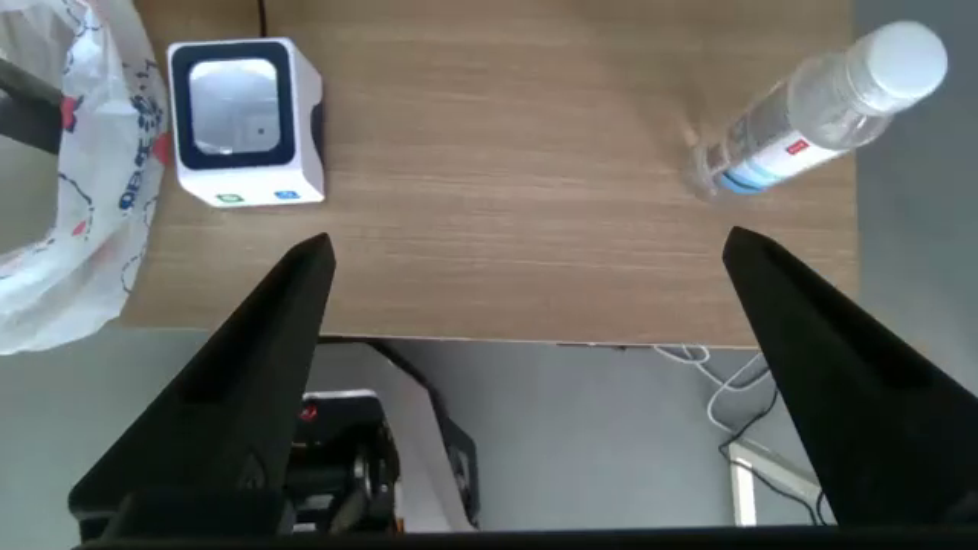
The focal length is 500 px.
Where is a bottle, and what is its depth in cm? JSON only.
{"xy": [816, 112], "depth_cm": 26.3}
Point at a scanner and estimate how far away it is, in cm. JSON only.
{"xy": [243, 124], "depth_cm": 36.1}
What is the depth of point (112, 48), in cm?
34.9
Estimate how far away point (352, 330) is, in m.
0.406
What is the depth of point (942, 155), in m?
1.269
